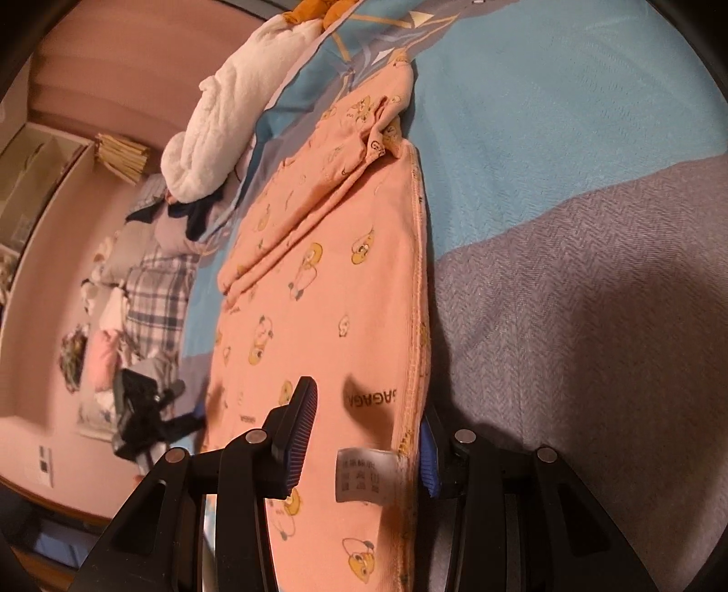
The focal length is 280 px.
### Compute the depth of the white fluffy blanket at (227, 104) in camera coordinates. Answer in centimeters. Round it. Digits only.
41

### Estimate the distance between the camera and the white care label at (361, 476). Answer in centimeters. Round it. Digits only.
9

### Tell me the distance from the viewpoint to the spot at (309, 284). Answer in centimeters. Round it. Digits only.
19

### Is the spot at (265, 101) more than 70 centimetres from where the picture was taken? Yes or no?
no

### Which object, the spot at (294, 264) or the spot at (550, 155), has more distance to the camera?
spot at (294, 264)

